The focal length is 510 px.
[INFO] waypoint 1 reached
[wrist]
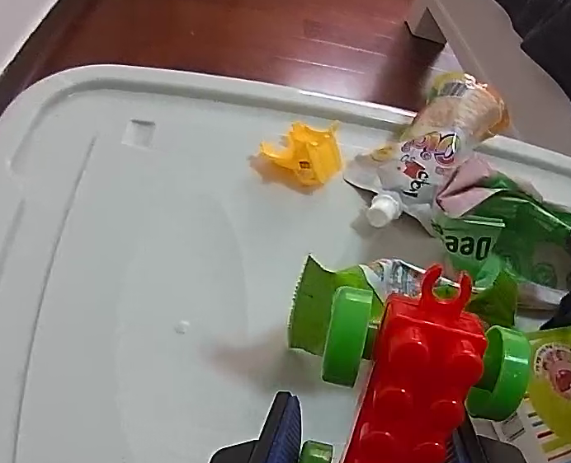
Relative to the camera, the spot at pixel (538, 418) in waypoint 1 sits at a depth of 23.1 cm.
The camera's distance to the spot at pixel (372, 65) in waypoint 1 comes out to 128.5 cm.
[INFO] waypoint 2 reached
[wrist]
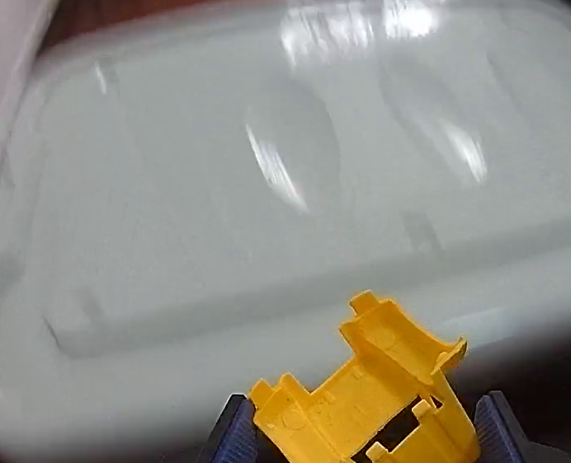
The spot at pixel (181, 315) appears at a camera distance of 29.3 cm.
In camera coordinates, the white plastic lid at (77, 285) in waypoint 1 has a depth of 26.2 cm.
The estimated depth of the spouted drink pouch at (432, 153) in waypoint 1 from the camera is 34.4 cm.
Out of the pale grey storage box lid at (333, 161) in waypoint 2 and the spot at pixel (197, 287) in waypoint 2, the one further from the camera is the pale grey storage box lid at (333, 161) in waypoint 2.
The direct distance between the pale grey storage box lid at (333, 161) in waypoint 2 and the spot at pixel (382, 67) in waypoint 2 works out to 13.8 cm.
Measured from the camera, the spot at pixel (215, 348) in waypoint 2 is 27.6 cm away.
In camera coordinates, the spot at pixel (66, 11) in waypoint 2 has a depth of 147.0 cm.
